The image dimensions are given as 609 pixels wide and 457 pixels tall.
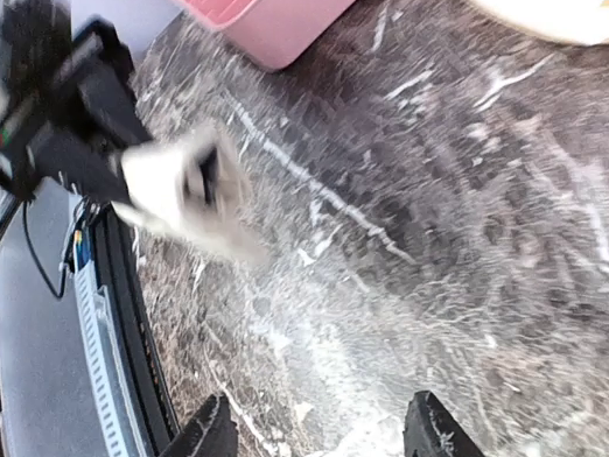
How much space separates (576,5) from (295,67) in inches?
9.96

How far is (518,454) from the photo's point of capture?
6.92 inches

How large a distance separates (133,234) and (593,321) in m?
0.430

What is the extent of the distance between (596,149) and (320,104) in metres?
0.218

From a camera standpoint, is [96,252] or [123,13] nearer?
[96,252]

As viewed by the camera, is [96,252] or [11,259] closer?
[96,252]

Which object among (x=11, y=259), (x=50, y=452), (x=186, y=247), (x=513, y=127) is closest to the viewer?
(x=513, y=127)

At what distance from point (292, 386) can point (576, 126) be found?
10.21 inches

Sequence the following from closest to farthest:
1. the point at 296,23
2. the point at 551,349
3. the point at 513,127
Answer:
the point at 551,349 → the point at 513,127 → the point at 296,23

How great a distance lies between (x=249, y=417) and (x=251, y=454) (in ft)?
0.093

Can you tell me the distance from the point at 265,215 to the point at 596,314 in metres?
0.249

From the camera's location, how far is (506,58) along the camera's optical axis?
0.246 metres

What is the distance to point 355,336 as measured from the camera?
0.826ft

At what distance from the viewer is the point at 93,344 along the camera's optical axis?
0.406 metres

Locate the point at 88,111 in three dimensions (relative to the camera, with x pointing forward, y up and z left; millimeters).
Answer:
(170, 57, 106)

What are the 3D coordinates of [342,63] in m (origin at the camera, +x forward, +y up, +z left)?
(0.327, 0.144, -0.032)

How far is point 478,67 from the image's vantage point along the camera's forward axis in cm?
25.7

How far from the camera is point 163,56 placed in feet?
1.721

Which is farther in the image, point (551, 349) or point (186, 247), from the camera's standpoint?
point (186, 247)

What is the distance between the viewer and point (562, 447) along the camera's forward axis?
0.537ft

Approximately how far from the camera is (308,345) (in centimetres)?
26.8

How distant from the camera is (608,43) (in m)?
0.204

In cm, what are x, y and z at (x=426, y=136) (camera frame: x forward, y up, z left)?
(26.5, 6.4, -8.5)
